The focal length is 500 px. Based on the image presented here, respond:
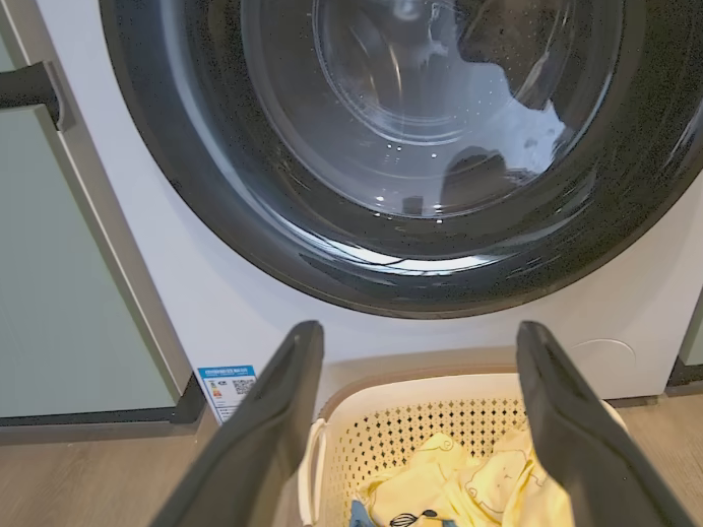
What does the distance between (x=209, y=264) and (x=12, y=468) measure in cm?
50.4

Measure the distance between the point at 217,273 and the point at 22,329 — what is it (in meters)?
0.25

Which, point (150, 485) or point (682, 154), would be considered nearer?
point (682, 154)

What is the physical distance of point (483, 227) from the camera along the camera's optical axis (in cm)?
45.2

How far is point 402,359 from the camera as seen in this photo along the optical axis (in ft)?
1.95

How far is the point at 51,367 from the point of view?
63.8 cm

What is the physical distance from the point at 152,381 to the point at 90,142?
0.30m

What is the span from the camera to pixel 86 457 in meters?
0.76

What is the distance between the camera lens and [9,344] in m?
0.62

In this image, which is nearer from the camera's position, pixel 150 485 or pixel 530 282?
pixel 530 282

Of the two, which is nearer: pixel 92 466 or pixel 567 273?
pixel 567 273

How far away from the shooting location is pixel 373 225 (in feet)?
1.54

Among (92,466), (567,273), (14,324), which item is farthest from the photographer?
(92,466)

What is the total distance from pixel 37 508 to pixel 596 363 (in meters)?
0.75

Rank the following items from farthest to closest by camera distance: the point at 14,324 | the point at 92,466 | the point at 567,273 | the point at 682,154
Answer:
1. the point at 92,466
2. the point at 14,324
3. the point at 567,273
4. the point at 682,154

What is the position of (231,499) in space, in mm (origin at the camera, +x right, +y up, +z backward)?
(-17, -33, -72)

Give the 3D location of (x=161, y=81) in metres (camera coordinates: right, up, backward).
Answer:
(-0.142, 0.137, -0.399)

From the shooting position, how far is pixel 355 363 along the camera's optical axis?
603 mm

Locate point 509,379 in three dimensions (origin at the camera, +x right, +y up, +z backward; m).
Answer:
(0.178, -0.131, -0.546)

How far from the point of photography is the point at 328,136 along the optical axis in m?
0.46

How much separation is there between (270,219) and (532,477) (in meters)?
0.34

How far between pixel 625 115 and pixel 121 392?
0.64m

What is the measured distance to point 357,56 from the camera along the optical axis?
1.399 ft
